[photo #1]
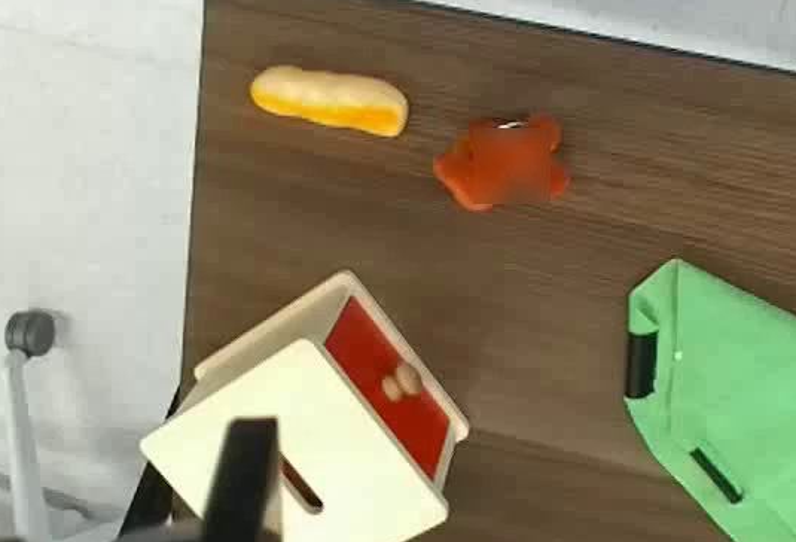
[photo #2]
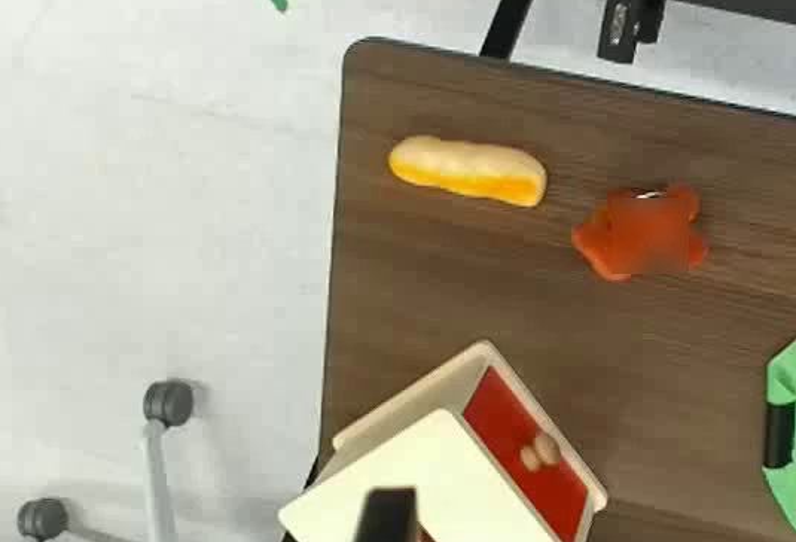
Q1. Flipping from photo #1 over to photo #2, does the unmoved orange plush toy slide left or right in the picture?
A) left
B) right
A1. B) right

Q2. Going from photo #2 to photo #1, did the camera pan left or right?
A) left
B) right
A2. B) right

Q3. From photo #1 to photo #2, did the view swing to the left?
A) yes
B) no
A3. A) yes

